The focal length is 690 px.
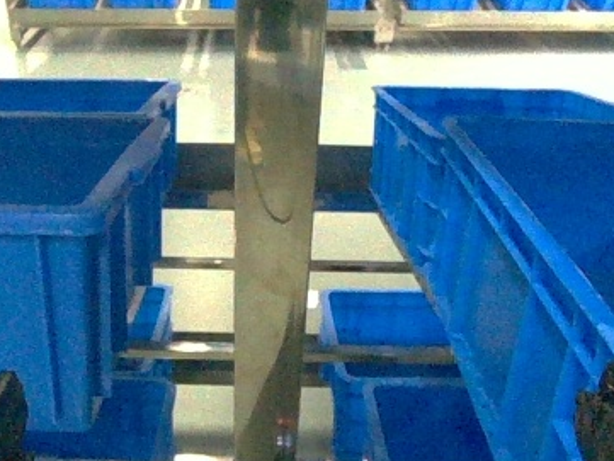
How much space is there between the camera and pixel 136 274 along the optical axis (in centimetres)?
64.7

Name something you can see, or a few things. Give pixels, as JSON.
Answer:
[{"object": "upright shelf post", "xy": [279, 138]}]

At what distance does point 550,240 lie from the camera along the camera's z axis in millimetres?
418

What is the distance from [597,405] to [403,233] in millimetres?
727

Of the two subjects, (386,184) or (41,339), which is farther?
(386,184)

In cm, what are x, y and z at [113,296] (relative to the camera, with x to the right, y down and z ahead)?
(-15.0, 5.2, 52.4)

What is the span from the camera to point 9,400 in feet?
0.300

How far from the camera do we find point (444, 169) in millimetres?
696

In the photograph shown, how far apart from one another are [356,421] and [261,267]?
73.9 cm

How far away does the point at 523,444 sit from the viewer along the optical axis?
1.426ft

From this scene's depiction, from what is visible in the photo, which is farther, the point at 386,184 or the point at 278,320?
the point at 386,184

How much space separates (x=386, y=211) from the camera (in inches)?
36.24

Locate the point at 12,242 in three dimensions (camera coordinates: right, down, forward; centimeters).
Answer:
(-18.6, 0.8, 42.2)

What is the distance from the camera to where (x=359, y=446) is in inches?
40.06

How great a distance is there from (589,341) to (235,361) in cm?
18.1

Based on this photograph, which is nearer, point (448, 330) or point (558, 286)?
point (558, 286)

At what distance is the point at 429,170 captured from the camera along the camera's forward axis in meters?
0.718

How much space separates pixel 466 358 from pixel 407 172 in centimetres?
31.0
